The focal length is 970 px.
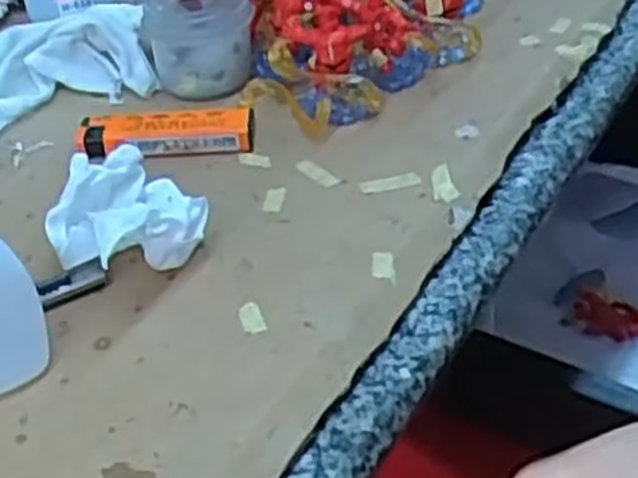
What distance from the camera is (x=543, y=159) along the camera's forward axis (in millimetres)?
439

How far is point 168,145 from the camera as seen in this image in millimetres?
436

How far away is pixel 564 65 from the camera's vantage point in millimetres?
480

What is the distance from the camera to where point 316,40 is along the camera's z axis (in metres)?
0.44

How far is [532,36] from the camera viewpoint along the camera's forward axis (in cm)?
50.1

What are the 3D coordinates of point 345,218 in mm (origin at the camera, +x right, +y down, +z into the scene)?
(11, -9, 398)

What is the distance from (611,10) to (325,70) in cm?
17.4

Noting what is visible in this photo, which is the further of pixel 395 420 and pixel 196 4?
pixel 196 4

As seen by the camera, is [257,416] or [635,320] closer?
[257,416]

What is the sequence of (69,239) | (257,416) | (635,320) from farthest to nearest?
(635,320)
(69,239)
(257,416)

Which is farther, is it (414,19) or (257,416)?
(414,19)

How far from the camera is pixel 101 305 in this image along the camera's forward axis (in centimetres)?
36.5

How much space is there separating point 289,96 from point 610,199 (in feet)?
1.12

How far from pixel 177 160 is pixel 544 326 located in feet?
1.07

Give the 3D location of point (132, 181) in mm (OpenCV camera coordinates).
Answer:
(-78, -24, 402)

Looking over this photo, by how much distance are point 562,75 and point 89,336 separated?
0.855 ft

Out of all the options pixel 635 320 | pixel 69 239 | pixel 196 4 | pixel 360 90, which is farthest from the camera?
pixel 635 320

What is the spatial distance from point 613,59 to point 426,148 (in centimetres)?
13.3

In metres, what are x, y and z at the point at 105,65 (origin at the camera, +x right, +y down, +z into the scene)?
(-0.110, -0.089, 0.489)

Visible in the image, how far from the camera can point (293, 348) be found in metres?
0.35

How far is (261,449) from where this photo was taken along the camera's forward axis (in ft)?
1.04

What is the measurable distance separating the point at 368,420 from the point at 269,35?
0.753 feet

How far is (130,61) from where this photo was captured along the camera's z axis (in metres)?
0.49
